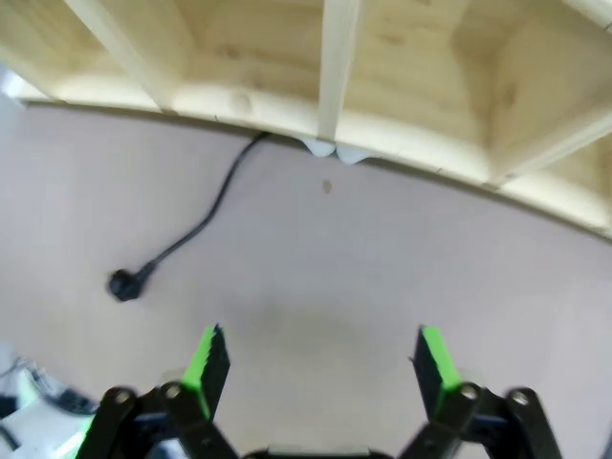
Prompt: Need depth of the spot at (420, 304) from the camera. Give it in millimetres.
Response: 390 millimetres

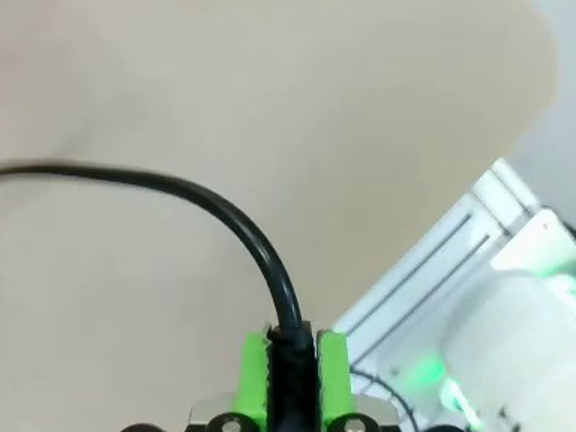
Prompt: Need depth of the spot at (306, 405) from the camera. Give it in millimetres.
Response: 136 millimetres

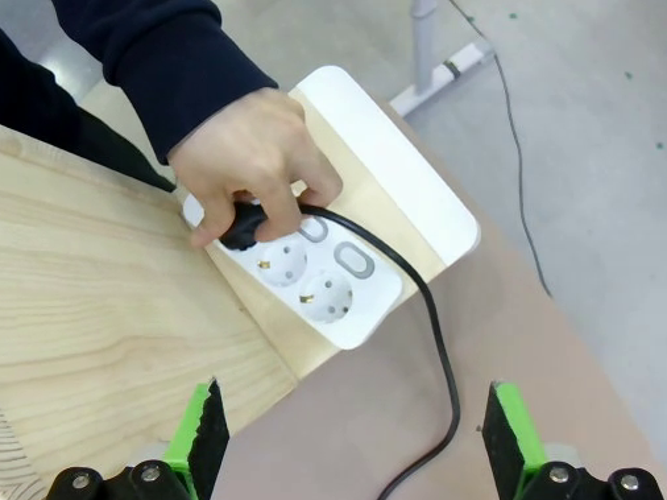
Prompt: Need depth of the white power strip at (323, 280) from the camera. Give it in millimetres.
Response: 340 millimetres

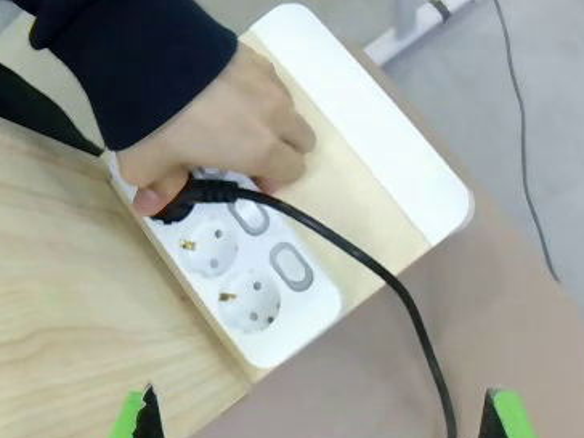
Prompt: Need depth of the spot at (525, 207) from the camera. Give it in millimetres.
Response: 1242 millimetres

